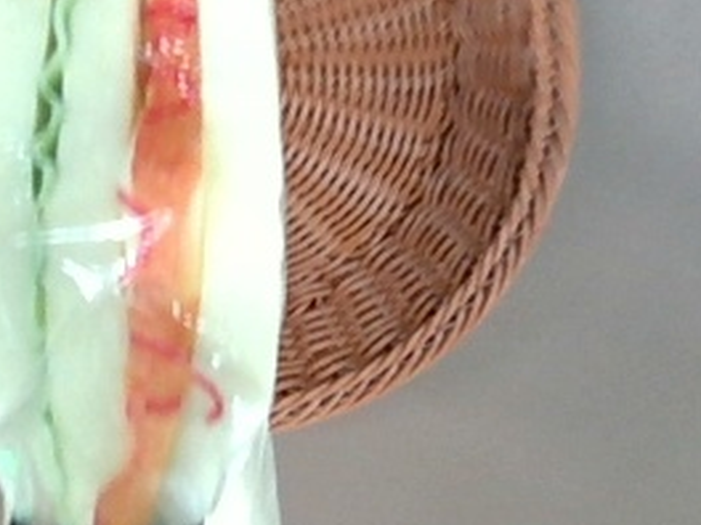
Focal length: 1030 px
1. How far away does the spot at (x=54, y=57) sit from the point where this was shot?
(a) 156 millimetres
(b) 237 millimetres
(a) 156 millimetres
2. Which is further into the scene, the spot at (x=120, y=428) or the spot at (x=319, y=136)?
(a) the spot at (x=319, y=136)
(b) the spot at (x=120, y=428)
(a) the spot at (x=319, y=136)
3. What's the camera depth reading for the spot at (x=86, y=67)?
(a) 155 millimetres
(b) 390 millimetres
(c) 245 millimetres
(a) 155 millimetres
